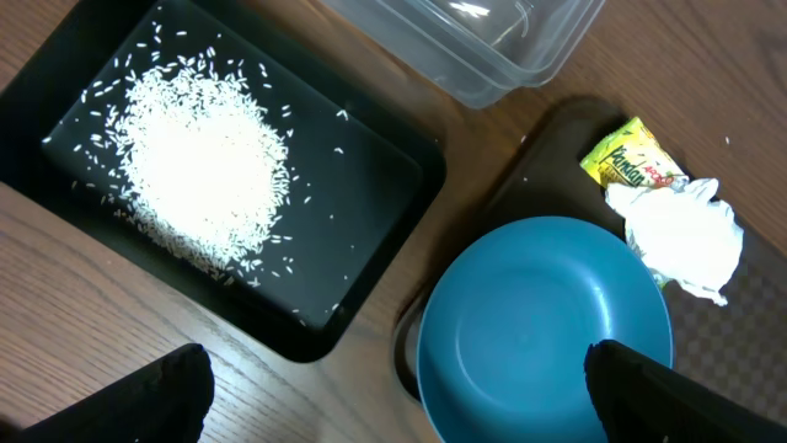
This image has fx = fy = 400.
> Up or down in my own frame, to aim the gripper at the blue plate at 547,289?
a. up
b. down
b
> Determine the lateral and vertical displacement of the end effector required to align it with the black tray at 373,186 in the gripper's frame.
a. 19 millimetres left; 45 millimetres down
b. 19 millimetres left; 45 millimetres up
a
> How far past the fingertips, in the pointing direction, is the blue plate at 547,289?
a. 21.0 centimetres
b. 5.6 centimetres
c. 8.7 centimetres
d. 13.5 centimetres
a
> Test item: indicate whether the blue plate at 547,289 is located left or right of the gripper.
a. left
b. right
b
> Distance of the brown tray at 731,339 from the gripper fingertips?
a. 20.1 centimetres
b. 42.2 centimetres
b
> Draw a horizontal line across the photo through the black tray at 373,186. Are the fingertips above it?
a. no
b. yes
a
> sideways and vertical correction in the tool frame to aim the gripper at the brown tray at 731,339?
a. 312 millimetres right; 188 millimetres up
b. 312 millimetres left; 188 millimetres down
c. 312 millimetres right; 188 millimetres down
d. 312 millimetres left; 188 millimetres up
c
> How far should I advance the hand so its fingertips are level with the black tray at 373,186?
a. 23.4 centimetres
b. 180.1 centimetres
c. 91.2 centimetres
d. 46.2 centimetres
a
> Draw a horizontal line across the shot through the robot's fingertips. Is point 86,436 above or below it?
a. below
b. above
a
